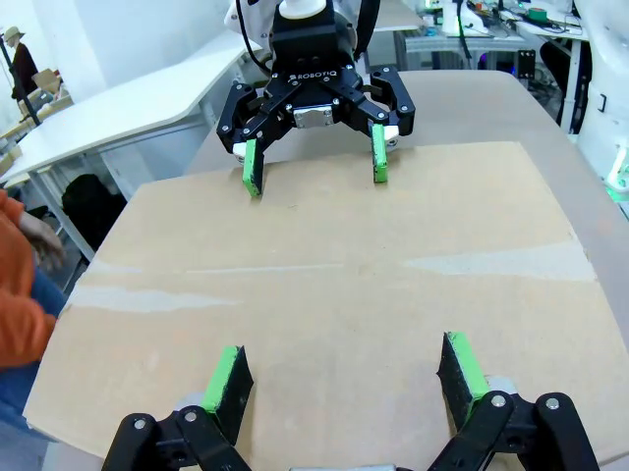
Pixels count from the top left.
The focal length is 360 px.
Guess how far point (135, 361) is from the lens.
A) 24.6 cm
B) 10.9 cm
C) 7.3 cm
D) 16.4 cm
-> D
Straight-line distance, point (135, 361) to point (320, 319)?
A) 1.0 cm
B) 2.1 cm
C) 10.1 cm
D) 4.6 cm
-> C
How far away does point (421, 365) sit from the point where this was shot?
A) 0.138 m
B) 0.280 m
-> A
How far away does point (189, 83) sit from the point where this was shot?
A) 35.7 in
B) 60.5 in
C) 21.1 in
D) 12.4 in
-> A
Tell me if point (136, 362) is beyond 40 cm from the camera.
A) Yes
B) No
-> B
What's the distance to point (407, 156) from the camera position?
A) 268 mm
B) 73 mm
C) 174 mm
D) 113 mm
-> A
